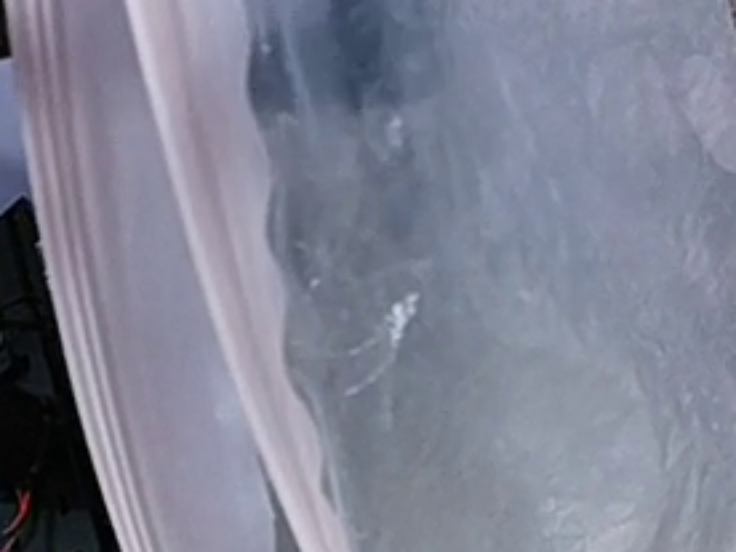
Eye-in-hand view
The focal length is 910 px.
Query: Depth of point <4, 441> from the viewer? In centimetres, please.
Result: 46.5 centimetres.
Query: Compute the norm of the vector from point <46, 366> to point <30, 505>. In centimetres, please.
Result: 9.3 centimetres.
Query: What's the camera's distance to point <46, 372>? In centimetres, please.
Result: 53.4 centimetres.
Query: How far is point <46, 366> from me, looking through this camera? In centimetres, please.
Result: 53.5 centimetres.
